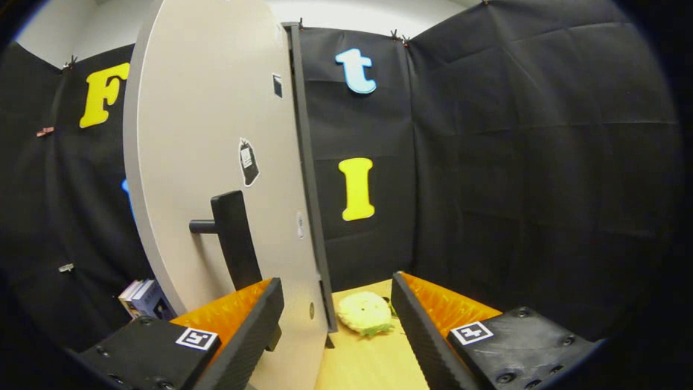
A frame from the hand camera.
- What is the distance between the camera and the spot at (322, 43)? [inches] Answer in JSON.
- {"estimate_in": 33.0}
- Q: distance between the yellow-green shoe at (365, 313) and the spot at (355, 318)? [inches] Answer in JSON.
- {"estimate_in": 1.3}
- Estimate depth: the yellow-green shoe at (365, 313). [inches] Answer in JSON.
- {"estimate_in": 24.4}
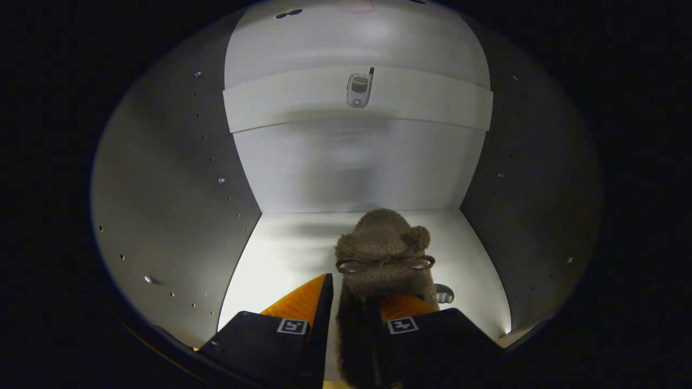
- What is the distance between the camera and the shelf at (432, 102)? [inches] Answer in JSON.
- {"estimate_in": 5.9}
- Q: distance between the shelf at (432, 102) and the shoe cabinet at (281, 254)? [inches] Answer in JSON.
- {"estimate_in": 10.2}
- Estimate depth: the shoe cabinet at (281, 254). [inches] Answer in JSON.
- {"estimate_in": 7.3}
